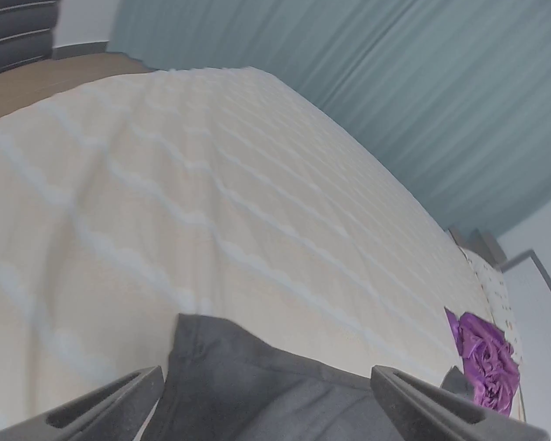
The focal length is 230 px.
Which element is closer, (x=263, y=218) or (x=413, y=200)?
(x=263, y=218)

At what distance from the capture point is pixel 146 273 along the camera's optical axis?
158 millimetres

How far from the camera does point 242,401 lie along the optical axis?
0.12 meters

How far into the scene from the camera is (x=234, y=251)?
0.22m

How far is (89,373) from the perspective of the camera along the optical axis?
9.2cm

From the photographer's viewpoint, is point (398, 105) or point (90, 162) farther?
point (398, 105)

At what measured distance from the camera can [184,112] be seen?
0.34 meters

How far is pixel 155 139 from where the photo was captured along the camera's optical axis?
0.27 m

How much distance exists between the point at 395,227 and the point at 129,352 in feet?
2.12

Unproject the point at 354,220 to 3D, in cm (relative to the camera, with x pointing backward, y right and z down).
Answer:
(-43.8, 15.5, -0.3)

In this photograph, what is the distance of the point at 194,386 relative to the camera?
0.12 m

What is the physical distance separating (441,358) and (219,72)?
895 millimetres

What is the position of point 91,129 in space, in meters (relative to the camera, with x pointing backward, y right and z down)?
(-0.213, -0.208, -0.114)

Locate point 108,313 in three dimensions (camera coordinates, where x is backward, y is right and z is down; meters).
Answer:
(-0.123, -0.114, 0.059)

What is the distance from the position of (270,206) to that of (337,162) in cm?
39.7

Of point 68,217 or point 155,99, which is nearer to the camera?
point 68,217

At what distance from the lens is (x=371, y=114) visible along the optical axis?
1.29m

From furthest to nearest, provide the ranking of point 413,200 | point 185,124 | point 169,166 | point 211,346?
1. point 413,200
2. point 185,124
3. point 169,166
4. point 211,346

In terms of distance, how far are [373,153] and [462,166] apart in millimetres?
638

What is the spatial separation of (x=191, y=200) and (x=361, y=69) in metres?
1.39

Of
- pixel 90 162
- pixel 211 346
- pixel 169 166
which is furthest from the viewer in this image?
pixel 169 166

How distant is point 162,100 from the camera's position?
33.6 cm

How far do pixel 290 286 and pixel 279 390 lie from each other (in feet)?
0.36
